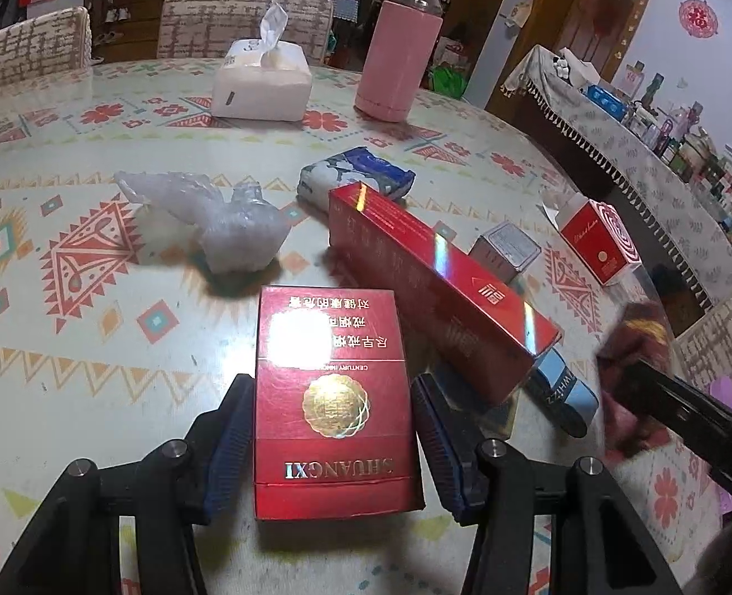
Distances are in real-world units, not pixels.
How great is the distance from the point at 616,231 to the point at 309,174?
0.999 feet

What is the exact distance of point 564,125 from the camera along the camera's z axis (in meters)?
1.13

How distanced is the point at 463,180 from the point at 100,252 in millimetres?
322

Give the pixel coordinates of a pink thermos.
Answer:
(395, 54)

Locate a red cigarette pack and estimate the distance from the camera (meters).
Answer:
(333, 400), 0.111 meters

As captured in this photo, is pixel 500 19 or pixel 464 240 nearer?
pixel 464 240

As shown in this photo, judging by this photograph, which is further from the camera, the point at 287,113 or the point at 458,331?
the point at 287,113

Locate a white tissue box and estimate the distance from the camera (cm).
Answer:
(261, 83), 25.8 cm

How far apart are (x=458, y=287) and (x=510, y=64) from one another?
2.80 meters

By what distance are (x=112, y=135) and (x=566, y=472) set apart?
1.242 ft

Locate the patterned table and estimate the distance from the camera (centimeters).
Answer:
[57,367], 11.1 centimeters

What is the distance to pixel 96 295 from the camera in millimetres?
141

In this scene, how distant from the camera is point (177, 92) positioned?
304 mm

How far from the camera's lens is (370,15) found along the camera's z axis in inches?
125.27

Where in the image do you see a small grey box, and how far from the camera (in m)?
[504,250], 0.204 m

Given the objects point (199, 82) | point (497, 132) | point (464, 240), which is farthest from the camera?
point (497, 132)

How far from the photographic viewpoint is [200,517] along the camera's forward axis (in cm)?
5.9

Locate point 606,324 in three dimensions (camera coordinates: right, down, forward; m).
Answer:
(0.221, 0.025, 0.257)

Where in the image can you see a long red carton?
(438, 288)

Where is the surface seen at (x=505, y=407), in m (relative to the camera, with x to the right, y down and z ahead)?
(0.069, 0.054, 0.152)

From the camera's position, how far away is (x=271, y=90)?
0.27m

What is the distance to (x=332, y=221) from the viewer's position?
7.54 inches

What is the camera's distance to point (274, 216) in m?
0.17
